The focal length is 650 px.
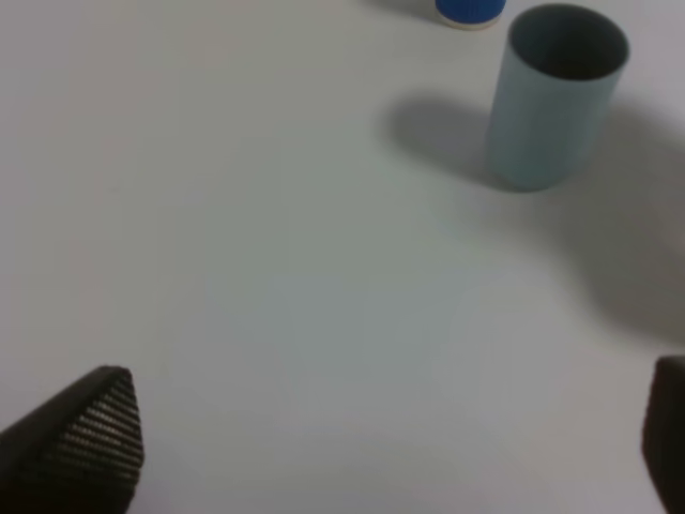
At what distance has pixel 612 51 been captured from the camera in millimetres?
383

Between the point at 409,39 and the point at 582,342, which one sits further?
the point at 409,39

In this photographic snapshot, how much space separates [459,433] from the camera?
35.2 centimetres

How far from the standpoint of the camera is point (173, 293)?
0.397 metres

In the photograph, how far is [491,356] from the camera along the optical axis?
37.6cm

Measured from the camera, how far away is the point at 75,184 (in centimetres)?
44.2

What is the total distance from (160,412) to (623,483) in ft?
0.811

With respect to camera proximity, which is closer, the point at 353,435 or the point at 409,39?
the point at 353,435

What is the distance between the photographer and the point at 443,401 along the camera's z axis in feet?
1.187

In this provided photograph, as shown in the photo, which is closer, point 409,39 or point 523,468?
point 523,468

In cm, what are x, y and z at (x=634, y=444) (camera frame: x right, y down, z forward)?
(15.5, 10.2, 34.9)

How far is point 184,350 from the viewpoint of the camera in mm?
378

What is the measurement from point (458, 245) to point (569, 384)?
107mm

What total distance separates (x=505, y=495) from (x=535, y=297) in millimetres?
120

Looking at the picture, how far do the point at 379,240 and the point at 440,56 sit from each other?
0.596ft

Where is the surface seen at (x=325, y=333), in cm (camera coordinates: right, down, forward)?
(-0.9, 4.7, 38.3)

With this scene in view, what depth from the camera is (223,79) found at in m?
0.497

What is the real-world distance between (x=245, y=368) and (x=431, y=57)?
0.289m

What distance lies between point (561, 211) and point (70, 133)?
34.4cm

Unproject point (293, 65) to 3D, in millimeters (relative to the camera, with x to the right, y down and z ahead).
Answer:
(-37, -145, 505)

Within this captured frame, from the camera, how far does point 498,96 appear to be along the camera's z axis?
16.02 inches
